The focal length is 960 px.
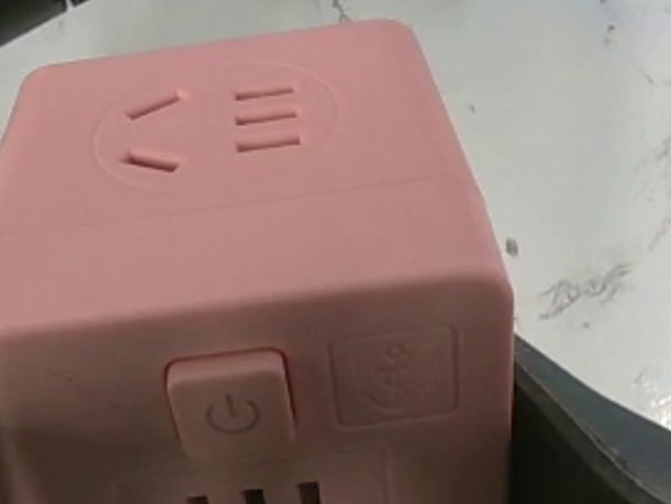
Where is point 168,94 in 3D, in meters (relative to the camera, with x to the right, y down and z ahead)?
(-0.023, -0.021, 0.129)

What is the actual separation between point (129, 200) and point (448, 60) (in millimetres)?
322

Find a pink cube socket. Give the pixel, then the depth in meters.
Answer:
(239,328), 0.098 meters

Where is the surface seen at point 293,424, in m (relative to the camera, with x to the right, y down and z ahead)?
(-0.005, 0.018, 0.105)

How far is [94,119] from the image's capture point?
126 millimetres

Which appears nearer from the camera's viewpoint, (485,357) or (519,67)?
(485,357)

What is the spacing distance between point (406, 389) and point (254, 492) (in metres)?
0.023

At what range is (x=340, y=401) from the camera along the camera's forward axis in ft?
0.343

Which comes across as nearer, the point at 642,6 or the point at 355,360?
the point at 355,360

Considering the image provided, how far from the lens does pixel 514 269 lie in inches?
15.95

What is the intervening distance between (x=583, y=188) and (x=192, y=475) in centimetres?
31.8

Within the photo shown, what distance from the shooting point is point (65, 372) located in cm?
9.8

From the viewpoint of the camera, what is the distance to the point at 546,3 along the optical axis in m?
0.405

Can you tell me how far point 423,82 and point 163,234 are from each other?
0.043m

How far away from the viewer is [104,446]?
10.4cm

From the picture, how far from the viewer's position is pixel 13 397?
9.9 centimetres

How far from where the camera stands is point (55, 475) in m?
0.106

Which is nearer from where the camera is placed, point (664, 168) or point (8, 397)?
point (8, 397)
